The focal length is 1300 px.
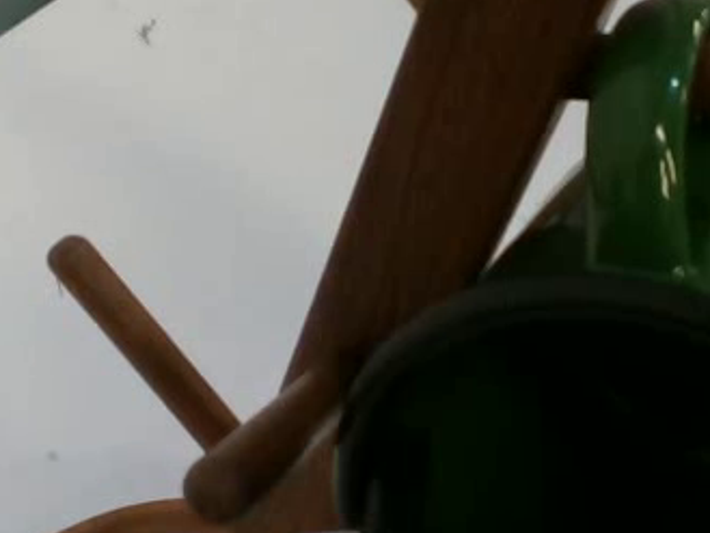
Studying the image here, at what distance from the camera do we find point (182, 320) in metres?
0.483

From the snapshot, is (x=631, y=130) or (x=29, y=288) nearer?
(x=631, y=130)

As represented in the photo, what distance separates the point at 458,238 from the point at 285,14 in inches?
17.22

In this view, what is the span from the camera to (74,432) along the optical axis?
44.0 centimetres

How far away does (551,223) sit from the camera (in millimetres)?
200

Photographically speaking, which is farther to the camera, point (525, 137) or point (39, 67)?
point (39, 67)

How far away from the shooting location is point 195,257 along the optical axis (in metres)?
0.505

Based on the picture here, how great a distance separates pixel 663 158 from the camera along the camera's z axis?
171 mm

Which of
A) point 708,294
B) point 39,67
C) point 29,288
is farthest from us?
point 39,67

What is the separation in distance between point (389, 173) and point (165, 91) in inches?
14.84

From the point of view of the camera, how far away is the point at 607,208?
17.5 centimetres

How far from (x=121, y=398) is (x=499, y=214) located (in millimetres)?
280

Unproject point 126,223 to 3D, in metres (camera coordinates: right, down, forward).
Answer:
(-0.086, -0.017, 0.508)

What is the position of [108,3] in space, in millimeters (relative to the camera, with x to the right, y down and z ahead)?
(-108, -117, 592)

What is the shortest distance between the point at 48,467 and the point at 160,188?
0.135m

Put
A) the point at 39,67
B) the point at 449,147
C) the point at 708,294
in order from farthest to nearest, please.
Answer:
the point at 39,67 → the point at 449,147 → the point at 708,294

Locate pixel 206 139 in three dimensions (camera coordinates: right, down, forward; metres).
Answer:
(-0.061, -0.053, 0.549)

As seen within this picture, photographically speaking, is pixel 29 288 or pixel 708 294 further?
pixel 29 288

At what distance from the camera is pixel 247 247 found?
1.688 ft

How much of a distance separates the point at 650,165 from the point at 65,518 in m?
0.294

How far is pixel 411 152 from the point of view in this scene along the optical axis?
196 millimetres

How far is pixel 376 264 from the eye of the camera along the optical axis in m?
0.211

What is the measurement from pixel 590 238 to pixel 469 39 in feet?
0.108
